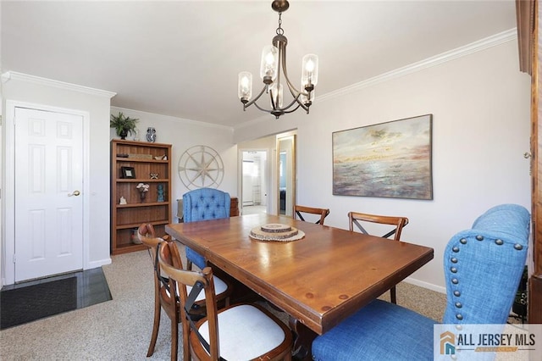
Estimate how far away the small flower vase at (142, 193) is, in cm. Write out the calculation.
Edge pixels: (142, 182), (142, 202)
Real size ≈ 35.0 cm
Size in pixels = 202 - 182 = 20 px
Focal length ≈ 240 px
Depth = focal length * real size / size in pixels = 240 * 35.0 / 20 = 420.0 cm
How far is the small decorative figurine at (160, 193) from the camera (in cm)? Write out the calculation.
Edge pixels: (160, 183), (160, 202)
Real size ≈ 35.4 cm
Size in pixels = 202 - 183 = 19 px
Depth = focal length * real size / size in pixels = 240 * 35.4 / 19 = 447.2 cm
